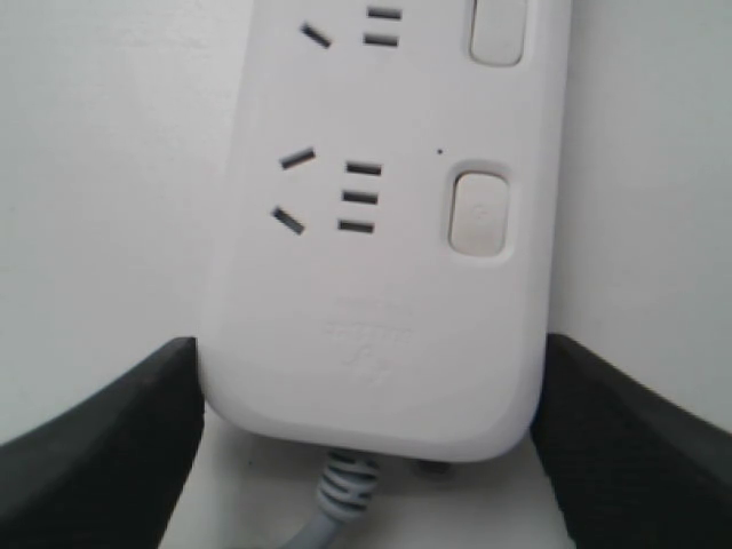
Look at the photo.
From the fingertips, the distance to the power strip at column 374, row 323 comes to 0.9 inches.
